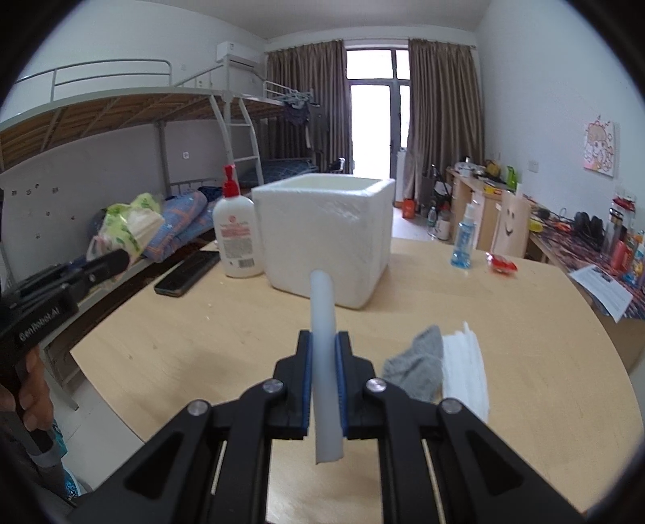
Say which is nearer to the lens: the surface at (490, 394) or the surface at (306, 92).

The surface at (490, 394)

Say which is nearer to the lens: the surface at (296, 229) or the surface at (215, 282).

The surface at (296, 229)

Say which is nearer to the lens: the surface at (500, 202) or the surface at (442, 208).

The surface at (500, 202)

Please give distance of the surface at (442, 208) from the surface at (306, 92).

Around 2636 millimetres

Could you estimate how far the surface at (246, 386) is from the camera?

Around 235 millimetres

